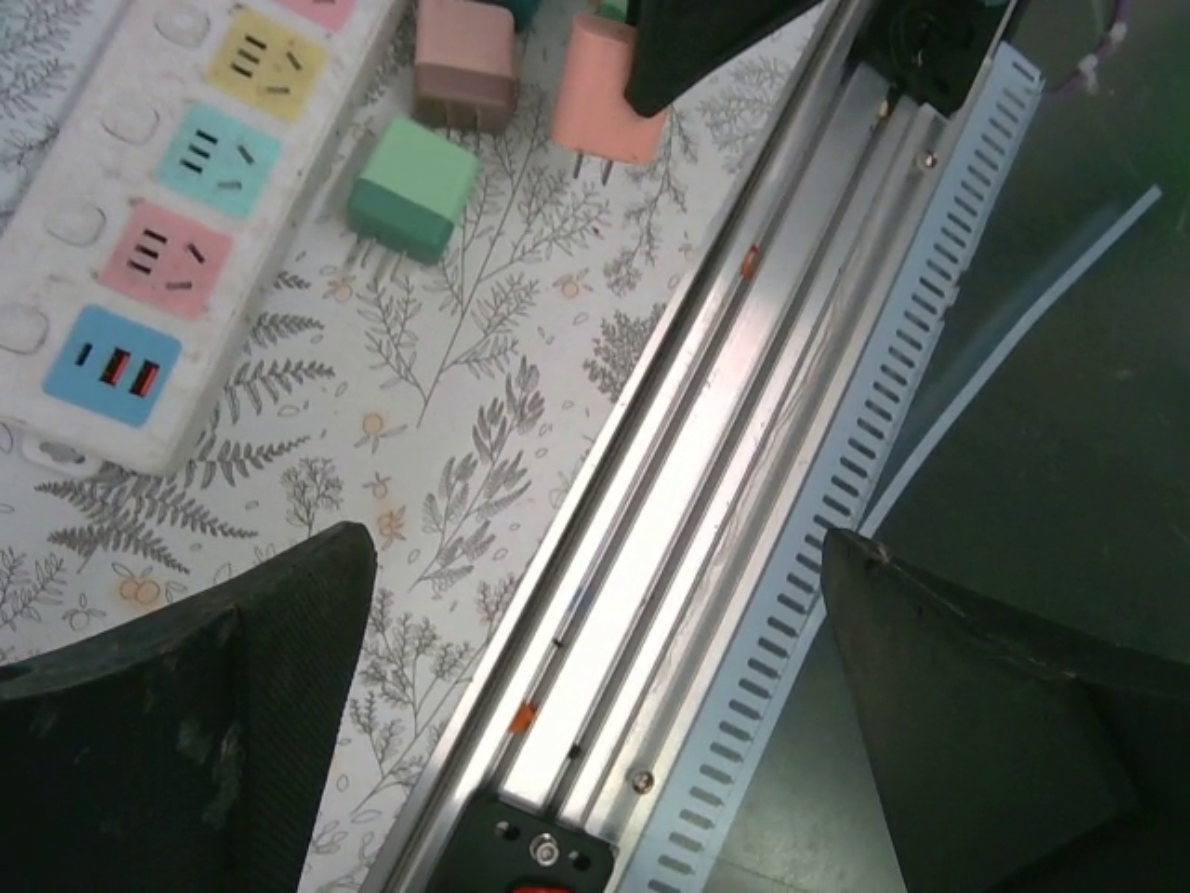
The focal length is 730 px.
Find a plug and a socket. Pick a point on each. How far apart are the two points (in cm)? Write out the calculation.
Plug: pixel (465, 56), depth ~ 29.8 cm
Socket: pixel (220, 159), depth ~ 26.6 cm
Gap in the image plane ~ 10.1 cm
Depth gap = 29.8 - 26.6 = 3.2 cm
Distance = sqrt(gap in the image plane**2 + depth gap**2) = sqrt(10.1**2 + 3.2**2) = 10.6 cm
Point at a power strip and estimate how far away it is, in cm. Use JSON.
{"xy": [158, 214], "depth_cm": 25.9}
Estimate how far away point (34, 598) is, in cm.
26.7
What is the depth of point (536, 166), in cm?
33.3
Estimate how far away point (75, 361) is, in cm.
24.9
